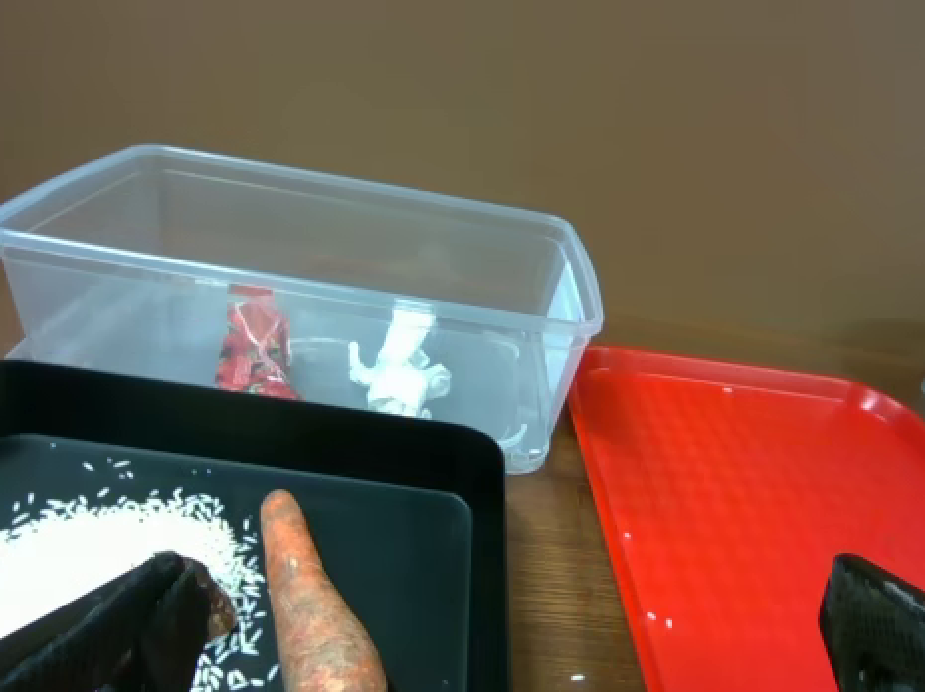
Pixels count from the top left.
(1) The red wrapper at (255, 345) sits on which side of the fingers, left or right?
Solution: I'm going with left.
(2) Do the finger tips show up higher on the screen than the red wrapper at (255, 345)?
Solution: No.
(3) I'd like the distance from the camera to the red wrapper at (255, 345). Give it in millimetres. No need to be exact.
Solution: About 338 millimeters.
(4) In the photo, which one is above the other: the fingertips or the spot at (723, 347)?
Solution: In the photo, the spot at (723, 347) is above the fingertips.
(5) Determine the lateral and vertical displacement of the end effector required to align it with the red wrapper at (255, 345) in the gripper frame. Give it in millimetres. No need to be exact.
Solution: Move the gripper 135 millimeters to the left and 69 millimeters down.
